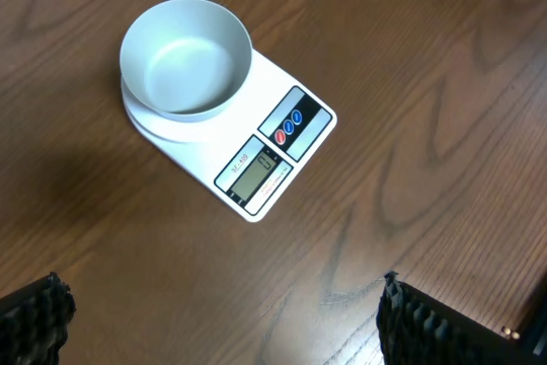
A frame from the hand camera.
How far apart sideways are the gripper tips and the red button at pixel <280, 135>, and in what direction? From here, 6cm right.
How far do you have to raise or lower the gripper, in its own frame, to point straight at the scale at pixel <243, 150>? Move 5cm down.
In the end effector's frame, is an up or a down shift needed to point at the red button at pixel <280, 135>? You'd move down.
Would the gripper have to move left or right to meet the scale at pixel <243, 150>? Confirmed: right.
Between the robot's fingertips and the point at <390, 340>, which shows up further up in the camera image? In the camera image, the robot's fingertips appear further up.
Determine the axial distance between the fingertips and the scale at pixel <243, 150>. Roughly 25cm ahead of the tips.
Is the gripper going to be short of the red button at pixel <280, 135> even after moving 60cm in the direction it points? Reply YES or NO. NO
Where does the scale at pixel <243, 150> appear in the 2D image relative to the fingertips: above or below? In the 2D image, the scale at pixel <243, 150> is above the fingertips.
